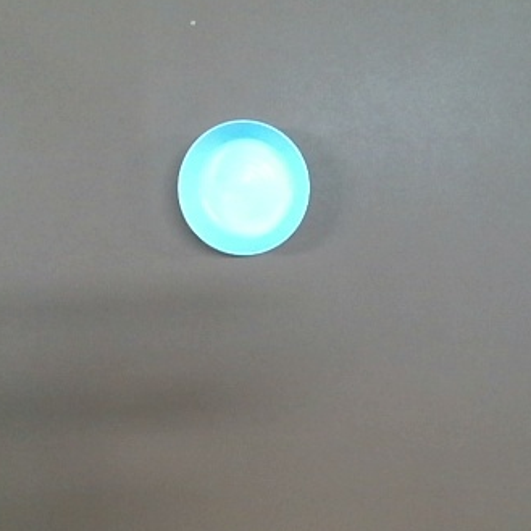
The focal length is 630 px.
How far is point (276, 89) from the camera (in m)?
0.582
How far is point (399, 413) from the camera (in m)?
0.657
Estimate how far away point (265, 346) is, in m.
0.646
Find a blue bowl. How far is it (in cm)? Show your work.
Pixel: (244, 186)
Edge pixels: (243, 120), (243, 254)
Apparent span = 254 - 120 = 134 px
Physical span ~ 12.2 cm
Depth = focal length * physical span / apparent span = 630 * 12.2 / 134 = 57.4 cm
